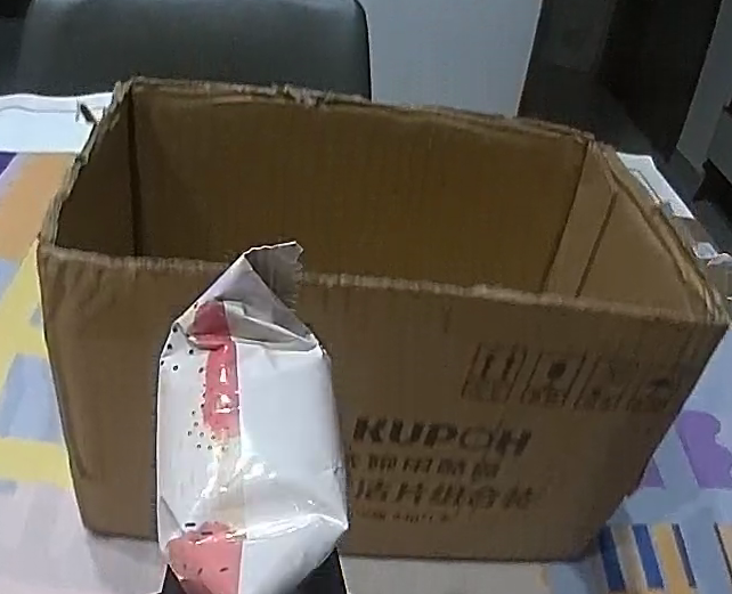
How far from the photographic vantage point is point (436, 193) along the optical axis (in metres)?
0.345

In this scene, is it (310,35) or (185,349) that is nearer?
(185,349)

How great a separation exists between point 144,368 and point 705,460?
1.085 ft

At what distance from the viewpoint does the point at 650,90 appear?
9.657 feet

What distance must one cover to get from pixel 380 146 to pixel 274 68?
41.2 centimetres

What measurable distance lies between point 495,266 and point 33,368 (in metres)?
0.256

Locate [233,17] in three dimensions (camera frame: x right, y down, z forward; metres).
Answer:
(-0.128, -0.292, 0.679)

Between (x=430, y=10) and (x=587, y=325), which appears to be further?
(x=430, y=10)

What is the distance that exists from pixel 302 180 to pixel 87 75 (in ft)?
1.488

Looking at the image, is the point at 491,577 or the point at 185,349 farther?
the point at 491,577

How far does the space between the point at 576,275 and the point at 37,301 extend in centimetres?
31.1

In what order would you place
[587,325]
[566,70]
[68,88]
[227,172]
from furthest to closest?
[566,70] → [68,88] → [227,172] → [587,325]

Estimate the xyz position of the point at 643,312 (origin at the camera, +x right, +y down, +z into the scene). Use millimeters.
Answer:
(90, 3, 214)

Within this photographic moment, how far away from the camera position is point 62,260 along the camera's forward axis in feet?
0.620

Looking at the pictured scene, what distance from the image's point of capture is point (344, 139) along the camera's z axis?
32.5 centimetres

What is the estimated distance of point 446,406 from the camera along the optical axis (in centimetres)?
23.1

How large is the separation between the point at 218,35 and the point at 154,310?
56.0 cm

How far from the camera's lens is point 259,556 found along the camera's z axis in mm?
81

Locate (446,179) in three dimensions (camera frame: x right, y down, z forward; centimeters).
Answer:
(4.0, -5.8, 34.1)

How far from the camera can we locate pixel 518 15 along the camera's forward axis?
1.369m

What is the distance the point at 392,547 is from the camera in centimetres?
29.0

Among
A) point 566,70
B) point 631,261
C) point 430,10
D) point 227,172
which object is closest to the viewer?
point 631,261

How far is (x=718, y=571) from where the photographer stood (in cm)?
31.8
